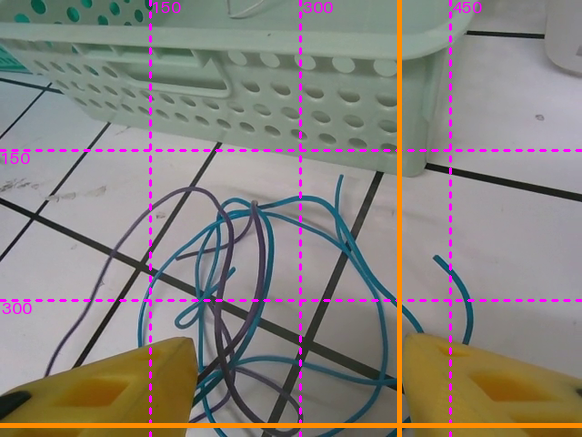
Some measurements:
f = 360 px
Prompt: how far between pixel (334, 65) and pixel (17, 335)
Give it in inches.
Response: About 8.2 inches.

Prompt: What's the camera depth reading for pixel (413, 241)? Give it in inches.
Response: About 6.3 inches.

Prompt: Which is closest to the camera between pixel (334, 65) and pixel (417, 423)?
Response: Pixel (417, 423).

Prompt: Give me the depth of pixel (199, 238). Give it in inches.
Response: About 7.5 inches.

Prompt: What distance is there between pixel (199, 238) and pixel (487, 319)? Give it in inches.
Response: About 5.4 inches.

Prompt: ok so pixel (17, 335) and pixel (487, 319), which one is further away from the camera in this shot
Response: Pixel (17, 335).

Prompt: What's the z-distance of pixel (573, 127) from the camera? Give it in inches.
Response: About 6.5 inches.

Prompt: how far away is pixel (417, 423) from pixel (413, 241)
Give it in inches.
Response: About 3.5 inches.

